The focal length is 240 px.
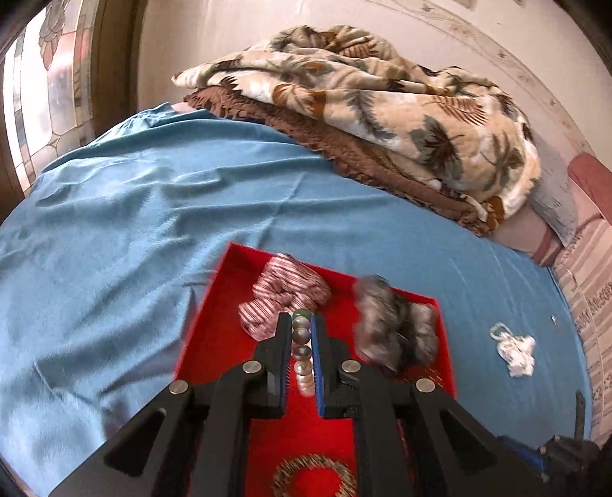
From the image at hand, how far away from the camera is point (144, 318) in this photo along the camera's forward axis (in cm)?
16.6

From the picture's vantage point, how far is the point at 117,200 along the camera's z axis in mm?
231

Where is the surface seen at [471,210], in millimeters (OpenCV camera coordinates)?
(397, -96, 471)

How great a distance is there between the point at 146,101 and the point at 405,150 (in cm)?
99.9

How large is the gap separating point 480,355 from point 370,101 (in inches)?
18.88

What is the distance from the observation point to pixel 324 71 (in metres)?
0.41

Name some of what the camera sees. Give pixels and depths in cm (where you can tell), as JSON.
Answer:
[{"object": "pearl bead bracelet", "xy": [302, 356]}, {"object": "folded leaf-print blanket", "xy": [381, 112], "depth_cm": 39.0}, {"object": "gold-brown bracelet", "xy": [315, 480]}, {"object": "red tray", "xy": [210, 339], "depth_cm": 17.2}, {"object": "striped pink scrunchie", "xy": [284, 291], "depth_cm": 20.2}, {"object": "white patterned scrunchie", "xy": [516, 353]}]

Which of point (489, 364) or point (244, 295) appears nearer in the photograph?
point (244, 295)

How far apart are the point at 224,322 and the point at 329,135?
0.42 m

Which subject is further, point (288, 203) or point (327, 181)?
point (327, 181)

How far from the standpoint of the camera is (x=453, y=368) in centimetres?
22.2

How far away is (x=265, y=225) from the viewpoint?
0.29 meters

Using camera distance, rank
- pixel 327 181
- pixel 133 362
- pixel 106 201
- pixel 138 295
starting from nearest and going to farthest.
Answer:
pixel 133 362
pixel 138 295
pixel 106 201
pixel 327 181

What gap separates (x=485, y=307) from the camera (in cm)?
31.2

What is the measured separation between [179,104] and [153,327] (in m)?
0.66

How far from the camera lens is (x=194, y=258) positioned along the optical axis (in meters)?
0.23

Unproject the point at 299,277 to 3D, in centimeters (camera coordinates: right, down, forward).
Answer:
(-0.6, 2.5, 20.5)

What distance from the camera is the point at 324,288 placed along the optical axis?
0.22m
